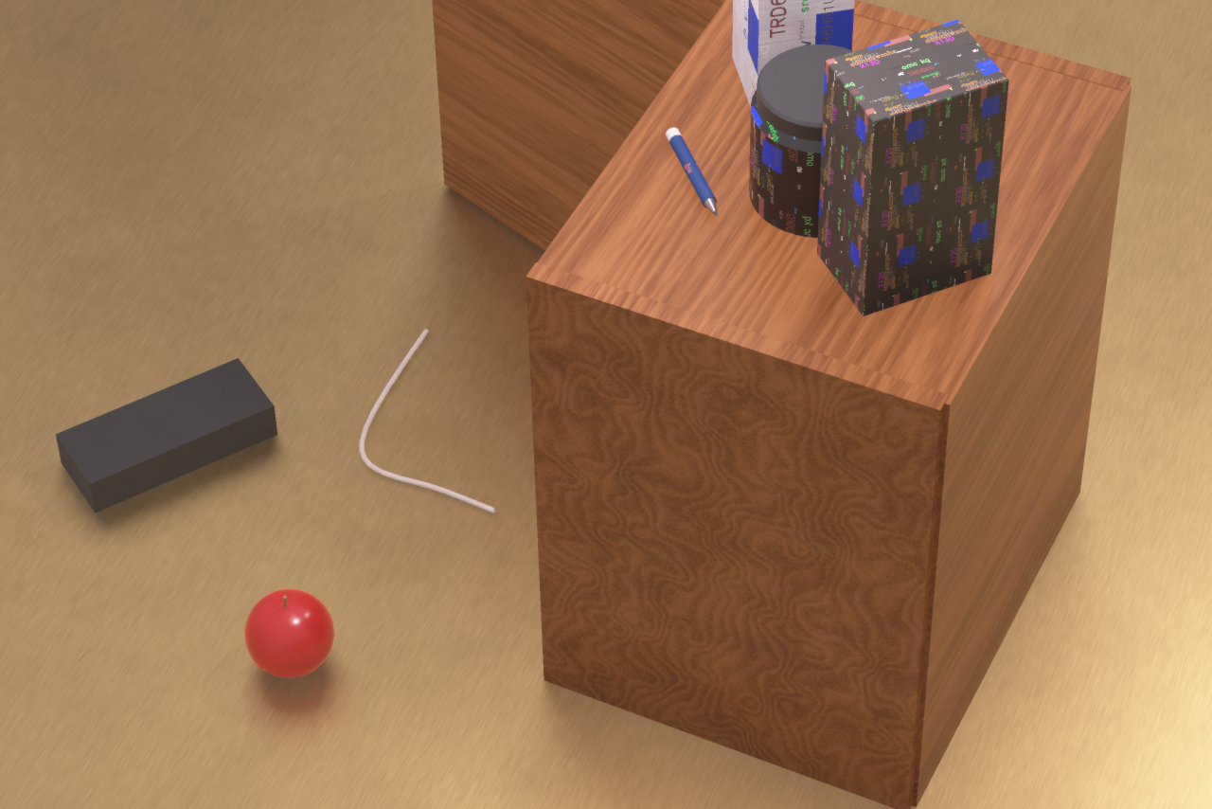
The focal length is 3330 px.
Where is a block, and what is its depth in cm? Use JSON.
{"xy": [167, 435], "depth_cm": 256.0}
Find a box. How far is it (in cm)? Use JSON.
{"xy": [910, 166], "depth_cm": 203.0}
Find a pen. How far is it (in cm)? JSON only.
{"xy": [691, 170], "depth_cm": 219.3}
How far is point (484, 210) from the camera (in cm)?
278.2
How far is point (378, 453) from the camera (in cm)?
258.8
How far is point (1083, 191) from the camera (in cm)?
222.1
